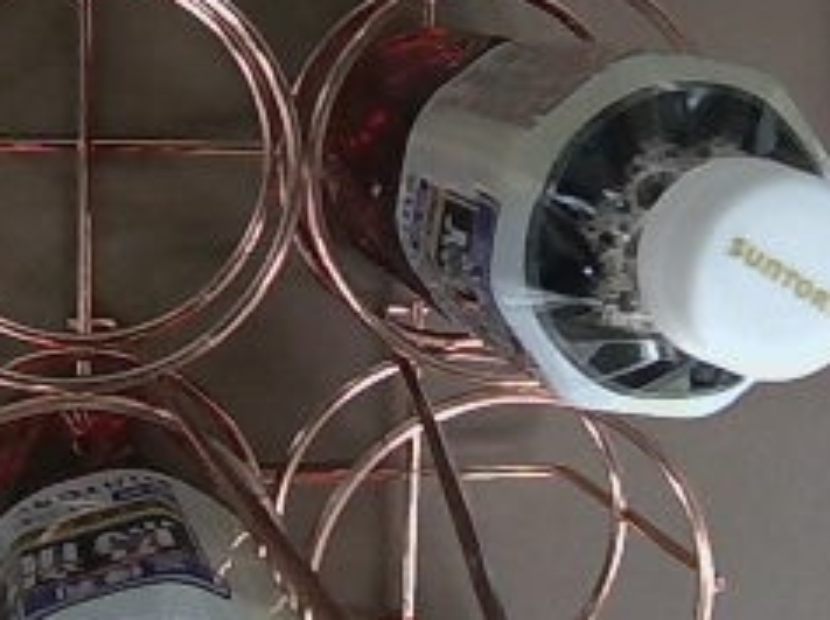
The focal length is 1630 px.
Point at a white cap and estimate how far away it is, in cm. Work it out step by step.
Location: (761, 260)
Edges: (723, 366), (789, 169)
Size in pixels = sqrt((789 - 723)**2 + (366 - 169)**2) = 208 px
True size ~ 3.2 cm
Distance from the camera = focal length * true size / size in pixels = 1630 * 3.2 / 208 = 25.1 cm
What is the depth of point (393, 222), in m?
0.357
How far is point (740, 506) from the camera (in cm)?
47.1
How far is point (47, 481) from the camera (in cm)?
35.8
